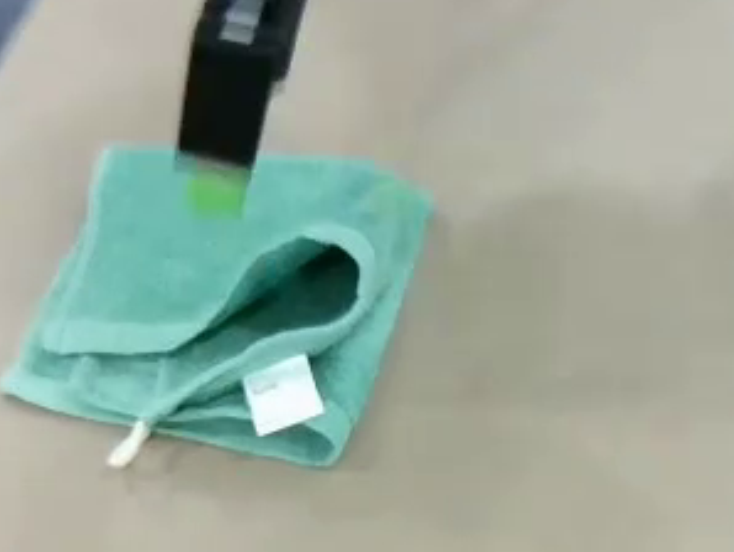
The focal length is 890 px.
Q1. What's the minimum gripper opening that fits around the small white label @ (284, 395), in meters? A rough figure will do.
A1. Close to 0.03 meters.

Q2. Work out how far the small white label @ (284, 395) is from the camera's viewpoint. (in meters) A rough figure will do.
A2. Roughly 0.43 meters from the viewpoint.

